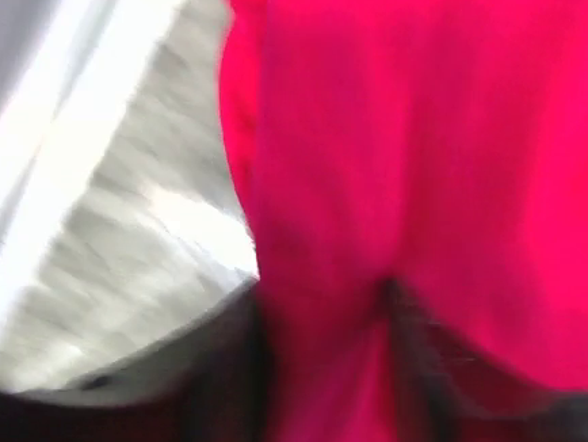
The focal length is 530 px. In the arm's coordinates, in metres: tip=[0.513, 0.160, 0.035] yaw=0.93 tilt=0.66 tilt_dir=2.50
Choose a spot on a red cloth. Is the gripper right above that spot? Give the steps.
Red cloth: pixel (503, 105)
Going straight down, the gripper lands at: (330, 287)
Gap right in the image ≈ 0.043 m
Gap up in the image ≈ 0.051 m
Image right, in the arm's axes = (cos(yaw), sin(yaw)) = (cos(0.93), sin(0.93)) = (0.598, 0.802)
Image up, in the arm's axes = (-sin(yaw), cos(yaw)) = (-0.802, 0.598)
Move = gap right × image right + gap up × image up = 0.043 × (0.598, 0.802) + 0.051 × (-0.802, 0.598) = (-0.015, 0.065) m
Goal = tip + move = (0.513, 0.160) + (-0.015, 0.065) = (0.498, 0.225) m
Distance to move = √((-0.015)² + 0.065²) = 0.067 m
Lined up (within 0.02 m)? 0.067 ≥ 0.02, so no
